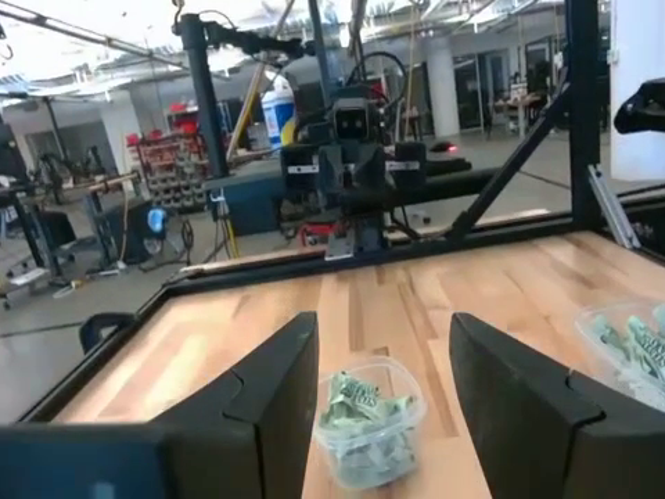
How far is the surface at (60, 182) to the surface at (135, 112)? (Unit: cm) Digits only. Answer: 105
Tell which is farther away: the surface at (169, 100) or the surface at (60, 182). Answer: surface at (169, 100)
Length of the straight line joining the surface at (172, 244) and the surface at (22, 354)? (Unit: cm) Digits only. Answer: 140
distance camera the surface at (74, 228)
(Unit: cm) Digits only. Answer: 397
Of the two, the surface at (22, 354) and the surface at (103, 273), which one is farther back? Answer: surface at (103, 273)
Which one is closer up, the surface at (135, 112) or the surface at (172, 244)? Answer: surface at (172, 244)
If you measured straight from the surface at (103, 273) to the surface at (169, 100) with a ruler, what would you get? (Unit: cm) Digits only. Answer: 195
